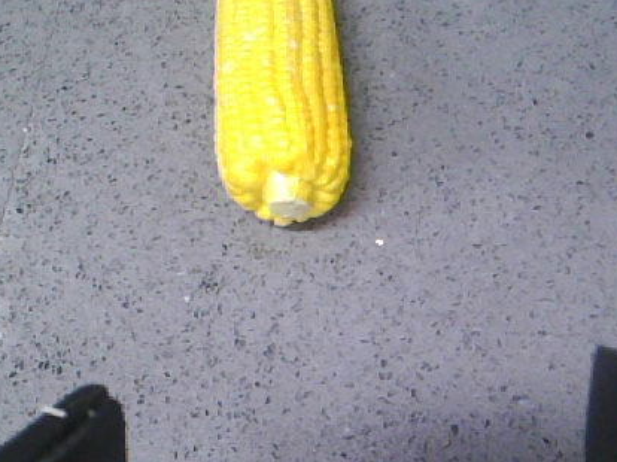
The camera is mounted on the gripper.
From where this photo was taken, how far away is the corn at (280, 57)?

0.270 m.

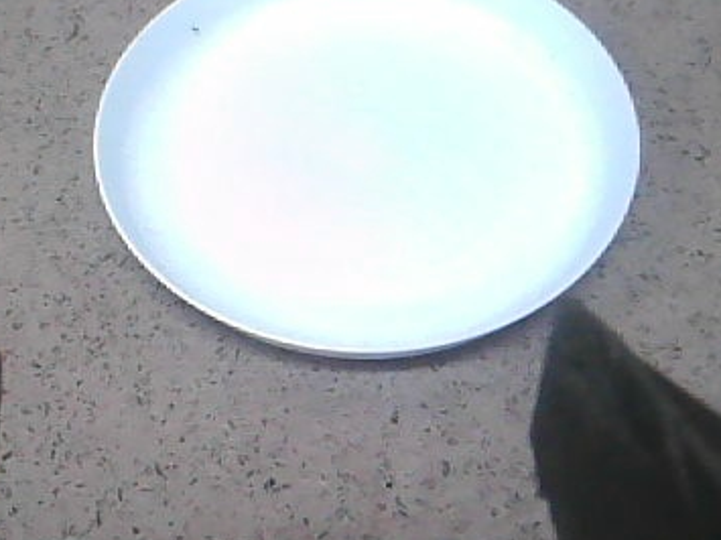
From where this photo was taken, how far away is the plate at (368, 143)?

0.360 m.

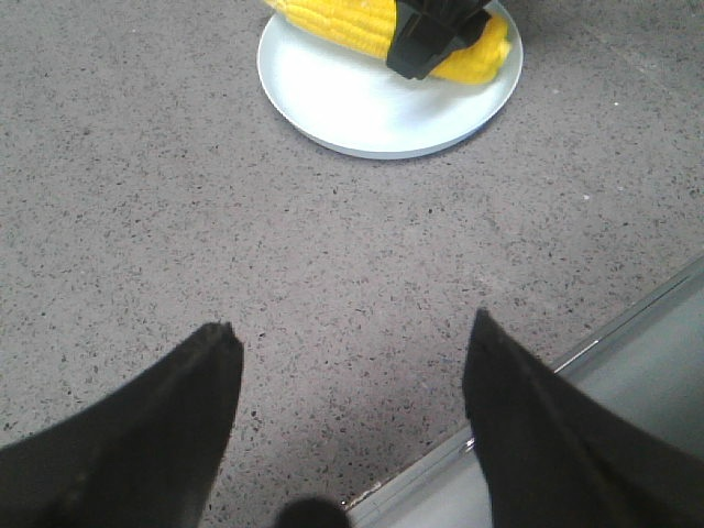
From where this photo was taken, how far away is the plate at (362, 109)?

0.371 m.

